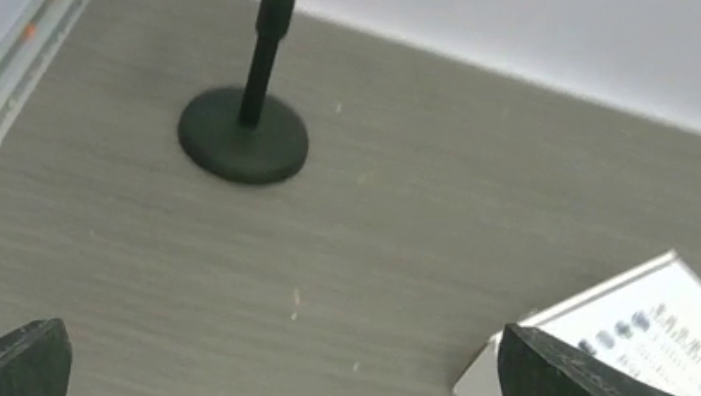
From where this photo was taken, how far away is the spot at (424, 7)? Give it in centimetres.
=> Approximately 80.5cm
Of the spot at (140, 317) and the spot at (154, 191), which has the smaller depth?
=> The spot at (140, 317)
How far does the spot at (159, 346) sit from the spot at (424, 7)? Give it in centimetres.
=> Approximately 49.0cm
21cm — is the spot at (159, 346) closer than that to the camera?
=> Nope
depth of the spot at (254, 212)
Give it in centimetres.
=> Approximately 57.6cm
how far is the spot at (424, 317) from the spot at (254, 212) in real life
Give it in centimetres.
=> Approximately 15.3cm
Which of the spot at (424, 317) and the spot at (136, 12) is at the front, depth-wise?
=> The spot at (424, 317)
